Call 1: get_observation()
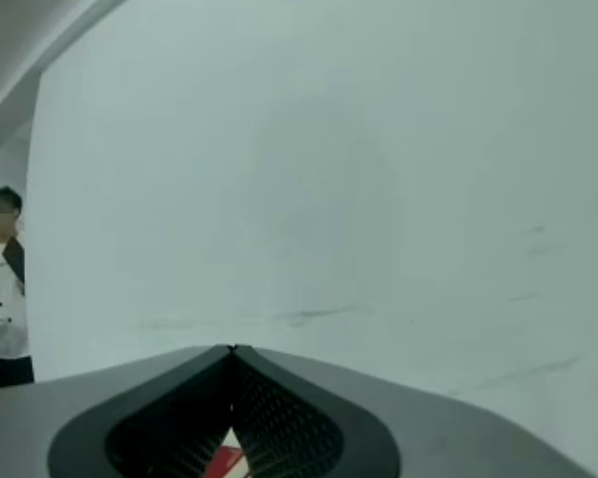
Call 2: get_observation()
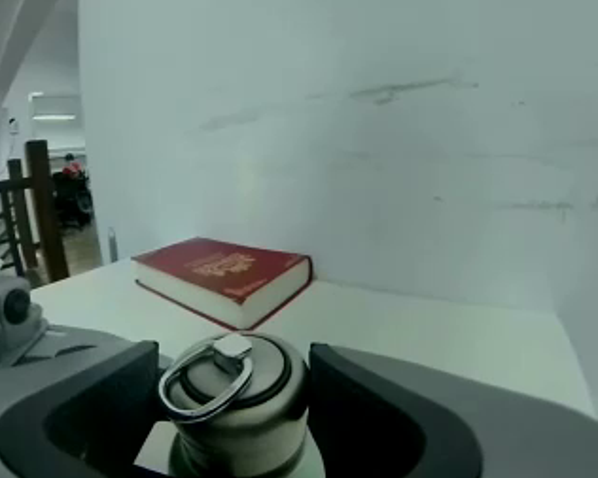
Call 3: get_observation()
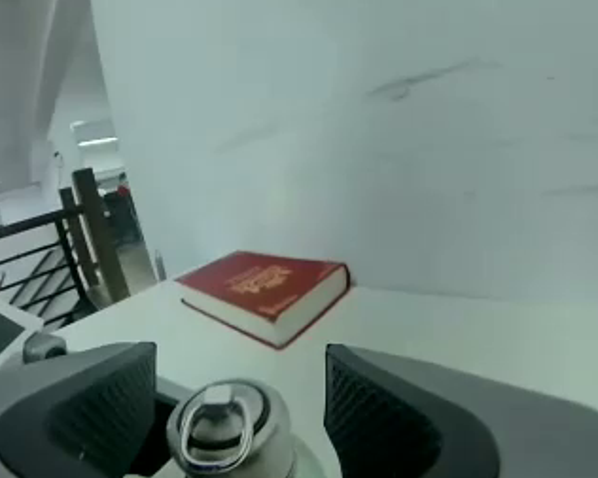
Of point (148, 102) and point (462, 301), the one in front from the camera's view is point (462, 301).
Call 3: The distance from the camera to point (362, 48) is 337mm.
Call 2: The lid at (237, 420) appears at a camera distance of 81mm.
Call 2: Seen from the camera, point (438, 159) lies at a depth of 356mm.
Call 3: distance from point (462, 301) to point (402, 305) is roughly 81mm
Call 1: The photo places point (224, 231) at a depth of 512mm.
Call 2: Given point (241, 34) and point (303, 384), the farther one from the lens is point (241, 34).
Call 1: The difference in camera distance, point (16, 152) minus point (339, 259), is 2137mm.
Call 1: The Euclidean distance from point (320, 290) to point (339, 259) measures 57mm.
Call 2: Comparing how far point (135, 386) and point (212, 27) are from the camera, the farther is point (212, 27).
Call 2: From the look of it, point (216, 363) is 95mm from the camera.
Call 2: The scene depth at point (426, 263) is 396mm.
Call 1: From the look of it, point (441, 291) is 411mm from the camera.
